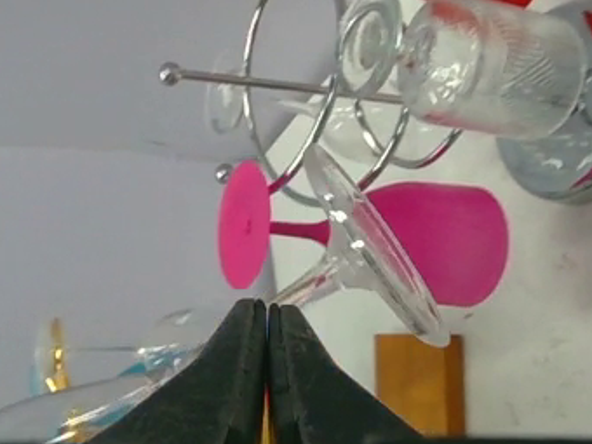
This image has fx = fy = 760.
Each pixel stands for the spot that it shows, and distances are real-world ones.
Pixel x=91, y=312 and pixel x=451, y=256 sit about 61.4cm from each other.
Straight-line distance, pixel x=535, y=192 to pixel x=42, y=145: 67.5cm.
Between pixel x=91, y=312 and pixel x=535, y=192, the one more in the foreground is pixel x=535, y=192.
The distance between the lens and pixel x=42, y=145 is 100.0cm.
In camera coordinates, pixel x=249, y=58 has a depth of 52.5cm.
In this photo, of pixel x=220, y=284 and pixel x=451, y=256, the more distant one is pixel x=220, y=284.
The distance between the lens and pixel x=204, y=392 is 9.4cm.
